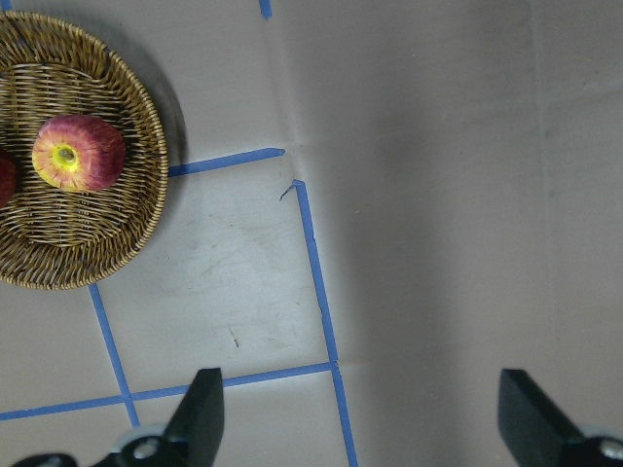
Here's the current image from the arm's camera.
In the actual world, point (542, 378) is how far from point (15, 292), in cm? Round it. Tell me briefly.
Close to 57 cm.
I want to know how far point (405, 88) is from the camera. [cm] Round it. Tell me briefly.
Close to 42 cm.
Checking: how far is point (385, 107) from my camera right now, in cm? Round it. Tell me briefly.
That's 43 cm.
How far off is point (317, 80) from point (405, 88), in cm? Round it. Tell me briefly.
Close to 8 cm.
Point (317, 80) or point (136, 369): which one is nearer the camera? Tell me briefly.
Point (317, 80), by the look of it.
